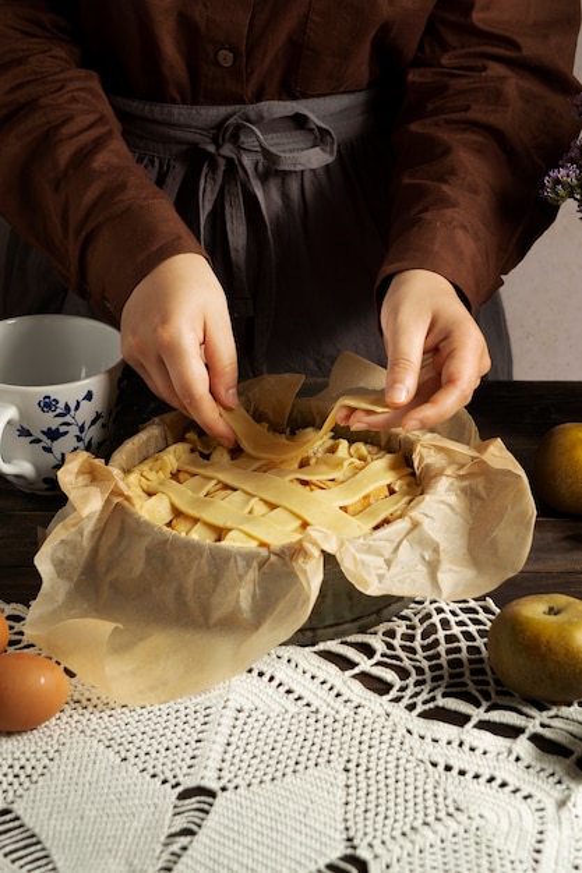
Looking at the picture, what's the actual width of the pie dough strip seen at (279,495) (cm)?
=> 2.0 centimeters
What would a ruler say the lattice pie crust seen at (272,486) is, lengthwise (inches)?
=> 9.0 inches
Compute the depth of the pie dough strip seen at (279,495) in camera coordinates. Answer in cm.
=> 142.0 centimeters
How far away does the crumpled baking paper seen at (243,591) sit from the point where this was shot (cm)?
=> 132.3 centimeters
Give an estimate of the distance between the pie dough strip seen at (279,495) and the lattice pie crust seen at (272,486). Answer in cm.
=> 1.9 centimeters
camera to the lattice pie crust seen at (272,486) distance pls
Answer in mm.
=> 1437 millimeters
